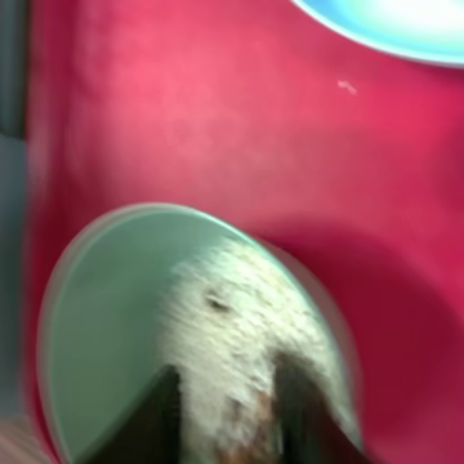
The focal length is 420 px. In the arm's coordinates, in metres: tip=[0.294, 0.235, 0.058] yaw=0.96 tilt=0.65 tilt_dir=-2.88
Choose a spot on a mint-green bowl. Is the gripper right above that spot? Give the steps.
Mint-green bowl: at (121, 257)
Going straight down, the gripper lands at: (299, 338)
Gap right in the picture ≈ -0.066 m
Gap up in the picture ≈ 0.022 m
Picture right, in the arm's axes = (cos(yaw), sin(yaw)) = (cos(0.96), sin(0.96)) = (0.574, 0.819)
Picture up, in the arm's axes = (-sin(yaw), cos(yaw)) = (-0.819, 0.574)
Move = gap right × picture right + gap up × picture up = -0.066 × (0.574, 0.819) + 0.022 × (-0.819, 0.574) = (-0.056, -0.041) m
Goal = tip + move = (0.294, 0.235) + (-0.056, -0.041) = (0.238, 0.194) m
Distance to move = √((-0.056)² + (-0.041)²) = 0.069 m
Lined up (within 0.02 m)? 0.069 ≥ 0.02, so no
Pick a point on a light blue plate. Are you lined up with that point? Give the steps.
Light blue plate: at (454, 32)
Going straight down, the gripper lands at: (299, 338)
Gap right in the picture ≈ 0.041 m
Gap up in the picture ≈ 0.093 m
Picture right, in the arm's axes = (cos(yaw), sin(yaw)) = (cos(0.96), sin(0.96)) = (0.574, 0.819)
Picture up, in the arm's axes = (-sin(yaw), cos(yaw)) = (-0.819, 0.574)
Move = gap right × picture right + gap up × picture up = 0.041 × (0.574, 0.819) + 0.093 × (-0.819, 0.574) = (-0.053, 0.087) m
Goal = tip + move = (0.294, 0.235) + (-0.053, 0.087) = (0.241, 0.322) m
Distance to move = √((-0.053)² + 0.087²) = 0.102 m
Lined up (within 0.02 m)? 0.102 ≥ 0.02, so no
